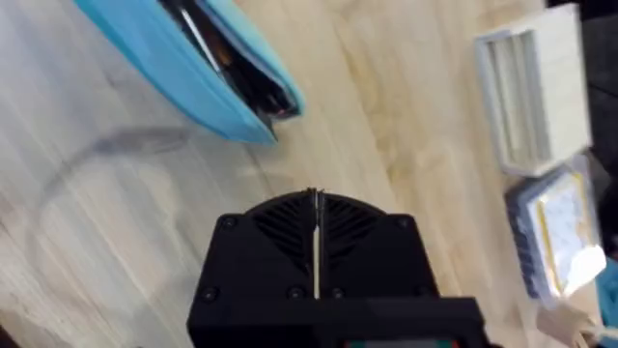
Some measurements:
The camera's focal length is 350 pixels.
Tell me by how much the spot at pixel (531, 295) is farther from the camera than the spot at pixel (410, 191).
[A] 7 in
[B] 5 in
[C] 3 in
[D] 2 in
B

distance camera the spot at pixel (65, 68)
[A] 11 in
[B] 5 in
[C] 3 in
A

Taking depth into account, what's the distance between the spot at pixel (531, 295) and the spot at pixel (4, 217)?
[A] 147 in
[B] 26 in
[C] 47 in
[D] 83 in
B

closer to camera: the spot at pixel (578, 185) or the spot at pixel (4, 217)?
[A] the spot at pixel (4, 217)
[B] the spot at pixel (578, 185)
A

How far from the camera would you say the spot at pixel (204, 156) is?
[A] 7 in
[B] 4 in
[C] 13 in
C

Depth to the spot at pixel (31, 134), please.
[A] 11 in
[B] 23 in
A

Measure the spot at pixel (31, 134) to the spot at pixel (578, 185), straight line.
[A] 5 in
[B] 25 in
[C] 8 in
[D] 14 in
B

